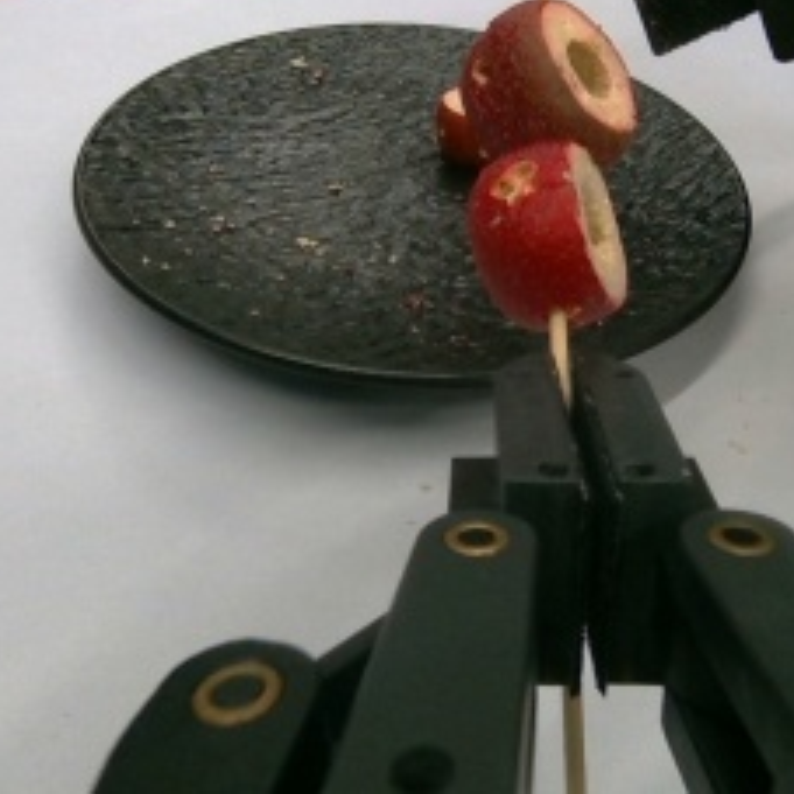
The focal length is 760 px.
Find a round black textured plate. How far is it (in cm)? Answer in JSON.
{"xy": [271, 197], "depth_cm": 23.8}
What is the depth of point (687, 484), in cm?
7.7
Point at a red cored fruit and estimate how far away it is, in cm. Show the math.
Location: (543, 229)
Endpoints: (525, 149), (561, 310)
Span in the image = √((561 − 525)² + (310 − 149)²) = 165 px
Physical span ≈ 2.3 cm
Depth = focal length × physical span ÷ span in the image = 760 × 2.3 ÷ 165 = 10.6 cm
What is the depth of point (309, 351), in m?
0.177
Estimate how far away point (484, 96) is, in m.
0.125
